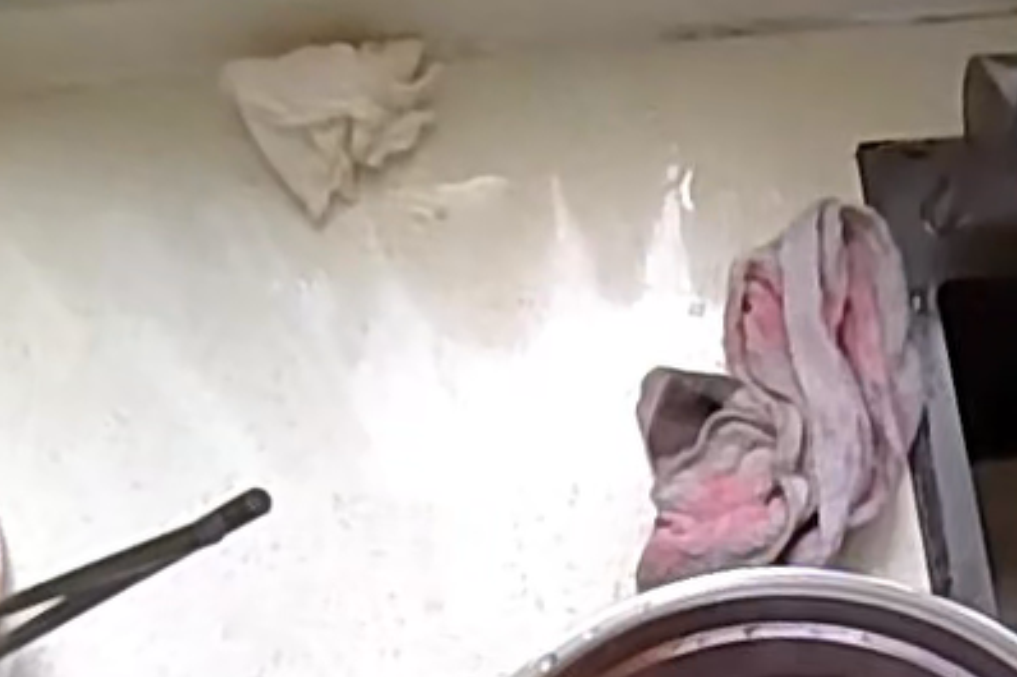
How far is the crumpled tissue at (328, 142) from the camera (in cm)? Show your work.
Edges: (224, 88), (435, 88)
Actual span ≈ 8.9 cm
Span in pixels = 435 - 224 = 211 px
Focal length ≈ 1500 px
Depth = focal length × actual span / span in pixels = 1500 × 8.9 / 211 = 63.3 cm
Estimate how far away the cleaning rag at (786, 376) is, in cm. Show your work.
Edges: (821, 201), (821, 567)
Actual span ≈ 14.2 cm
Span in pixels = 567 - 201 = 366 px
Depth = focal length × actual span / span in pixels = 1500 × 14.2 / 366 = 58.2 cm
